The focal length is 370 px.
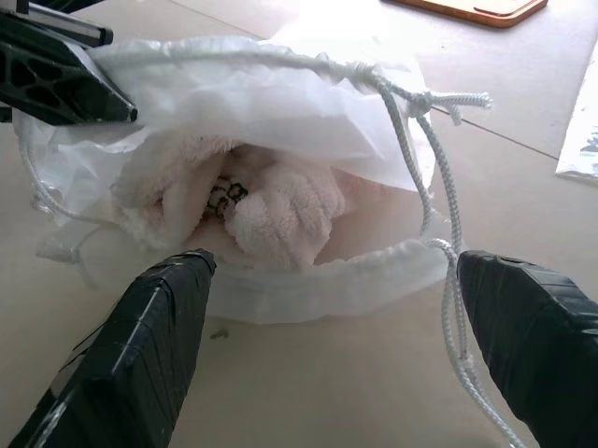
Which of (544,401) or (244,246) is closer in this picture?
(544,401)

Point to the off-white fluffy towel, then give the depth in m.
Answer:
[271,211], 0.140 m

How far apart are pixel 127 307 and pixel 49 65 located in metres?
0.097

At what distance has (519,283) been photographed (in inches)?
2.89

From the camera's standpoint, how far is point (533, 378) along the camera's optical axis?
69mm

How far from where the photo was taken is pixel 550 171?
0.716 feet

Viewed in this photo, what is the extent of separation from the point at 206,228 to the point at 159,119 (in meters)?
0.055

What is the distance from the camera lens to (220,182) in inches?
5.93

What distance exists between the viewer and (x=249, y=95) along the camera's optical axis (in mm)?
109

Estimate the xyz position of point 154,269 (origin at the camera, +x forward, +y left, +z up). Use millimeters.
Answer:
(78, 30, -10)

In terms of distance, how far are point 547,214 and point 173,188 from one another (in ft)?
0.624

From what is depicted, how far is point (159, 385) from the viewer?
6.3cm

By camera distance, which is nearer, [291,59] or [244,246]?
[291,59]

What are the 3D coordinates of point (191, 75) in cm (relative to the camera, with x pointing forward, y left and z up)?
(11.0, 3.1, 4.5)

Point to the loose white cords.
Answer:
[454, 219]

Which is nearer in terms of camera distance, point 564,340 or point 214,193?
point 564,340

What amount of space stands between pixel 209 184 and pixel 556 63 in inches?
12.31

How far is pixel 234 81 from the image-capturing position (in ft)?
0.356

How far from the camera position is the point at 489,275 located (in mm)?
85
